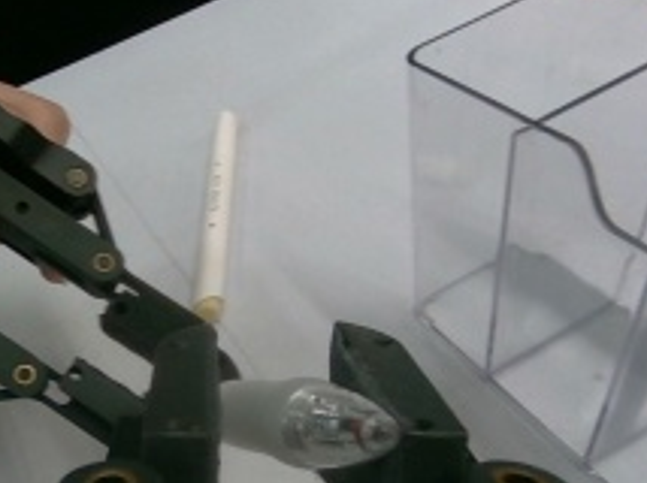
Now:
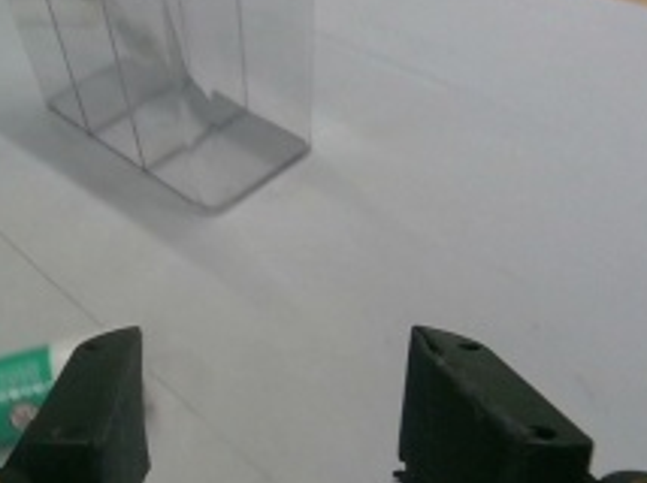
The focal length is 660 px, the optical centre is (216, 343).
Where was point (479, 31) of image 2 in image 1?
out of view
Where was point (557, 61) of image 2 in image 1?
out of view
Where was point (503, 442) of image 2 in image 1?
on the gripper
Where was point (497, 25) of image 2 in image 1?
out of view
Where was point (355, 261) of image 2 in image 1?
out of view
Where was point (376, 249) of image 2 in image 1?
out of view
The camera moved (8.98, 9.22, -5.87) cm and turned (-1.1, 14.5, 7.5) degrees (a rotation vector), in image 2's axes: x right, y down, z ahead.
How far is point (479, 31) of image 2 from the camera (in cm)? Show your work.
Match in image 1: out of view, so can't triangulate
Estimated depth ≈ 31.4 cm
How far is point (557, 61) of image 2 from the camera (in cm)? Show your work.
Match in image 1: out of view, so can't triangulate
Estimated depth ≈ 29.1 cm
